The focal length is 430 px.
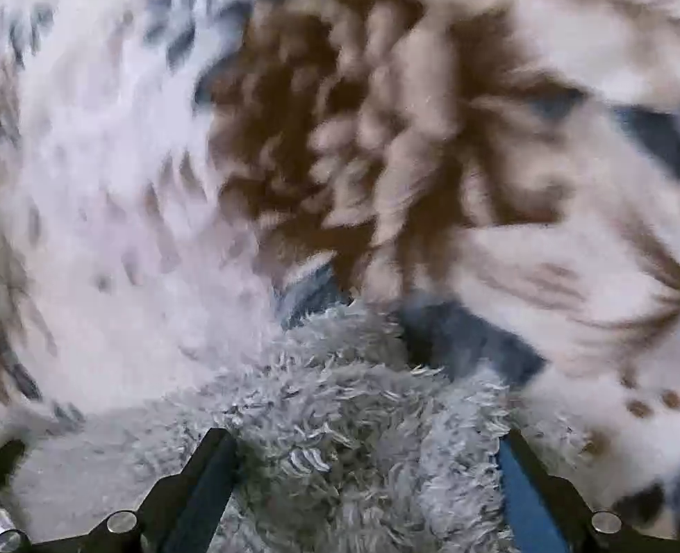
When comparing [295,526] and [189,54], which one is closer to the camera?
[295,526]

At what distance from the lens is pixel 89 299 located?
0.554 ft

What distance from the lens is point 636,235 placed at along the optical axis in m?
0.093

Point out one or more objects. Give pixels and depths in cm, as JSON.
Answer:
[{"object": "pants", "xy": [366, 477], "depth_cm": 10.9}, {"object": "floral blanket", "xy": [435, 130], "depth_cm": 11.2}]

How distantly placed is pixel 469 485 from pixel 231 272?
3.86 inches

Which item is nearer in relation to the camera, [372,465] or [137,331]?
[372,465]

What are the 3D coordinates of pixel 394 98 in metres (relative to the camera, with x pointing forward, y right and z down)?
(0.116, 0.015, -0.052)

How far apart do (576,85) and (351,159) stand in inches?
2.69

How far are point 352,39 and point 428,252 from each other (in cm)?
7.1

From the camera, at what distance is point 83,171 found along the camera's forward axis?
166mm

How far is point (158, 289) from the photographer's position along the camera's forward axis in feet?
0.497

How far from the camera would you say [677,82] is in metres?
0.084

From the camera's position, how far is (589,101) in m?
0.095

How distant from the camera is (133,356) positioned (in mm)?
160

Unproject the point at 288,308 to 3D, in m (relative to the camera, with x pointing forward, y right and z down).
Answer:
(0.132, -0.016, 0.010)

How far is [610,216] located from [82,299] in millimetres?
205

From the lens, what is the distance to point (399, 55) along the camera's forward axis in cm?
11.4
